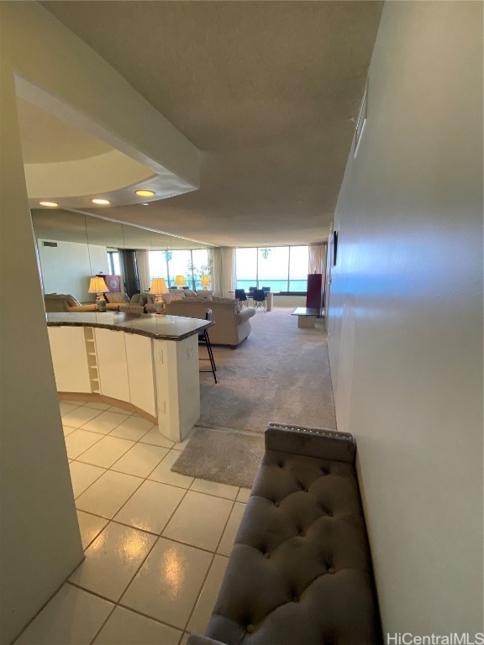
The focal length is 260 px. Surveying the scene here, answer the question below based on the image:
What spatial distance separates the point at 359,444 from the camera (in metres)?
1.25

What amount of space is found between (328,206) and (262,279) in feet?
23.2

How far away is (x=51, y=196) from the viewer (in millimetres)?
2393

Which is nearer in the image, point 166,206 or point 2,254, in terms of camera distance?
point 2,254

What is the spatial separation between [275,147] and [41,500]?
256 centimetres

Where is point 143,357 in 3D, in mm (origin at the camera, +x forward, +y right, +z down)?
(2311, -866, 306)

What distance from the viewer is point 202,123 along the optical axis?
1.70m

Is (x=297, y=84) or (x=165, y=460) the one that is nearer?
(x=297, y=84)

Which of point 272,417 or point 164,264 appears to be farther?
point 164,264

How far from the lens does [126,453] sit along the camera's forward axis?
2.11 meters

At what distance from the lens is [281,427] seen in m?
1.51

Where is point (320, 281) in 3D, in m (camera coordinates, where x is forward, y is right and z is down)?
(7.41, 2.21, -1.15)

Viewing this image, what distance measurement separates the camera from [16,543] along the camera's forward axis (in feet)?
3.43

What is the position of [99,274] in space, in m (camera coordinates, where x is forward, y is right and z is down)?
(4.36, -2.36, -0.80)

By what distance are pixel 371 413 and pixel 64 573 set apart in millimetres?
1595

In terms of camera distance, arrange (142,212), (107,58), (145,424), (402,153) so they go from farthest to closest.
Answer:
(142,212), (145,424), (107,58), (402,153)

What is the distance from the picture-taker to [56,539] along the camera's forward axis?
1.21 m

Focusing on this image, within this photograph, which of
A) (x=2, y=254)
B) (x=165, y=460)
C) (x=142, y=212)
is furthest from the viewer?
(x=142, y=212)

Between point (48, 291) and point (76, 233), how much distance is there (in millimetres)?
1289

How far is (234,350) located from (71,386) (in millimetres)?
2618

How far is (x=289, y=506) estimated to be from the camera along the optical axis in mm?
1136

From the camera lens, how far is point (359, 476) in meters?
1.26

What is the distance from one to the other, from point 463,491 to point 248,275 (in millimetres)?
10965
